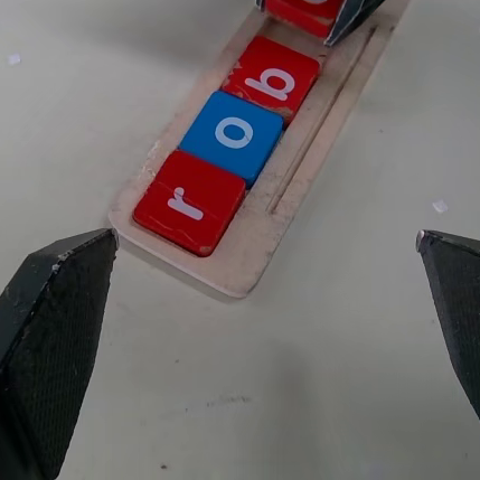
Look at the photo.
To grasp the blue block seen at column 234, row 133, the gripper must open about 0.03m.
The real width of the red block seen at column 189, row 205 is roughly 0.03m.
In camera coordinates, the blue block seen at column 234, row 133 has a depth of 0.17m.
